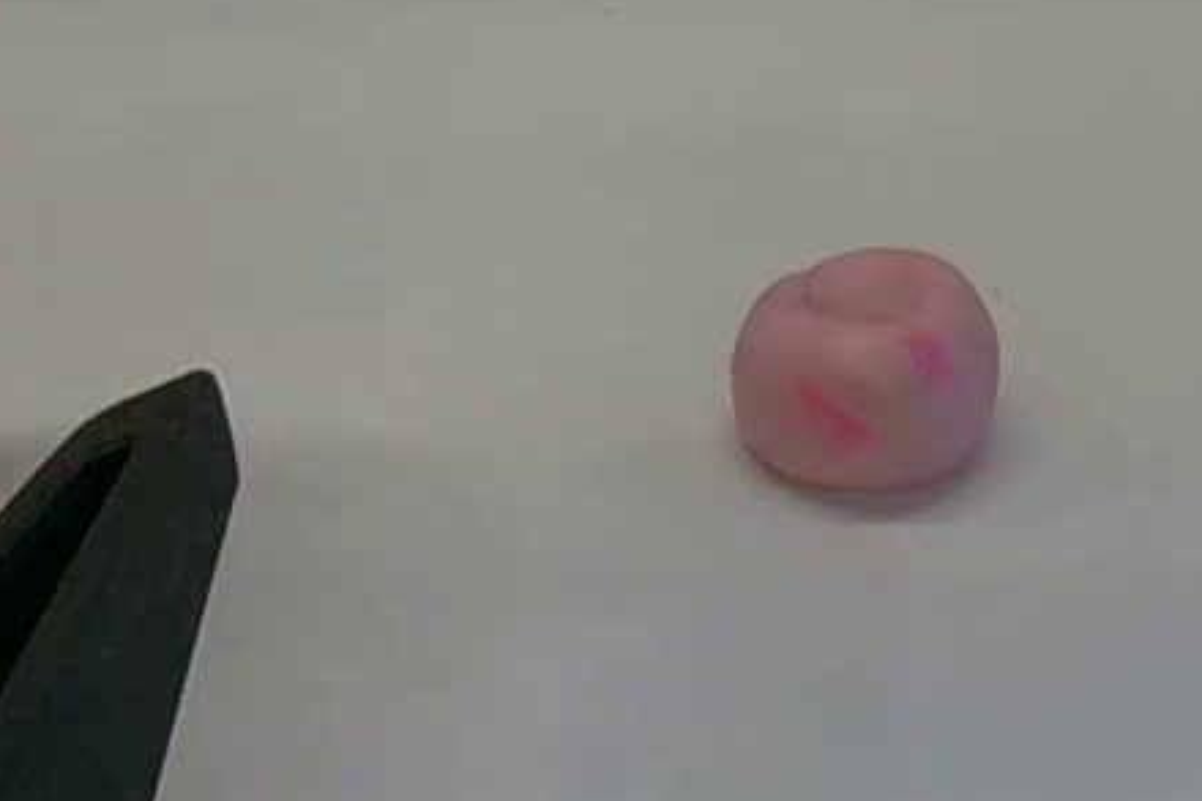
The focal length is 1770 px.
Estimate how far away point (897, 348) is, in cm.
39.1
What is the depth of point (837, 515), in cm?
41.6
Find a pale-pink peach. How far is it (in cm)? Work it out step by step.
Location: (861, 343)
Edges: (733, 370), (995, 370)
Span in pixels = 995 − 733 = 262 px
Physical span ≈ 6.0 cm
Depth = focal length × physical span ÷ span in pixels = 1770 × 6.0 ÷ 262 = 40.5 cm
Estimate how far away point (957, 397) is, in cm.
40.0
